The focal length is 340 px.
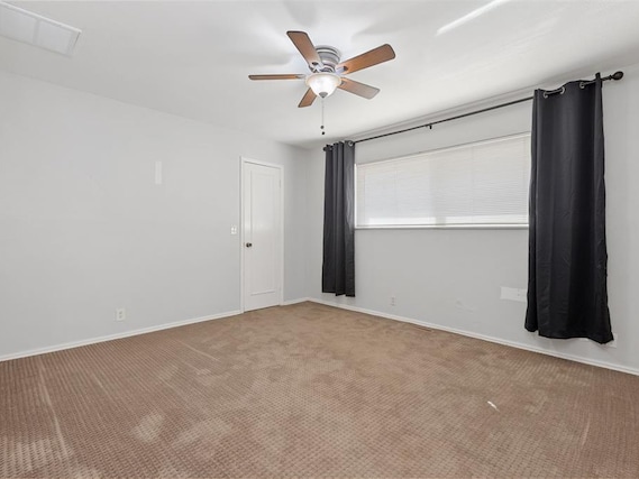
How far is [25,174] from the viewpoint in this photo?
3085 mm

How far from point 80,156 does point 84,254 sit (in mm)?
972

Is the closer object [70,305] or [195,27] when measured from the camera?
[195,27]

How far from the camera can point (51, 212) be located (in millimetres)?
3228

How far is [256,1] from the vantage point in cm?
209

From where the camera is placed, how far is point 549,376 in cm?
271

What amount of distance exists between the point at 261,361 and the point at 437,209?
2.65 m

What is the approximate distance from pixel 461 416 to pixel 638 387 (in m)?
1.54

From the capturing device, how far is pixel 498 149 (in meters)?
3.61

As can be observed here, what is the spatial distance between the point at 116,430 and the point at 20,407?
77 centimetres

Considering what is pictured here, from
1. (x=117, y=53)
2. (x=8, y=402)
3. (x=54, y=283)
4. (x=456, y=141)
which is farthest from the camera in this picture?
(x=456, y=141)

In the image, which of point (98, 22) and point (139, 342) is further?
point (139, 342)

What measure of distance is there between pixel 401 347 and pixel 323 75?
8.40ft

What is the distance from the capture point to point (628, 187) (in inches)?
111

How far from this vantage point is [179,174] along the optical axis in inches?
163

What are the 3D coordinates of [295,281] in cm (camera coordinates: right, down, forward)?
(-38, 68, 556)

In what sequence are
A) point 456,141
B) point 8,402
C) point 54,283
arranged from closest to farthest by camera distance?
point 8,402 < point 54,283 < point 456,141

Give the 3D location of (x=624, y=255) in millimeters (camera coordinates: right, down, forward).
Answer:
(2537, 132, 2833)

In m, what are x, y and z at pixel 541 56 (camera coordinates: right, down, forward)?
(1.76, -1.45, 2.71)

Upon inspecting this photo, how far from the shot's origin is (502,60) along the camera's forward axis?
9.07 feet

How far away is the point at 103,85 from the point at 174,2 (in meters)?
1.65

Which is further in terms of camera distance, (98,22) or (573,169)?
(573,169)

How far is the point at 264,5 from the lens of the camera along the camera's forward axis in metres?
2.12
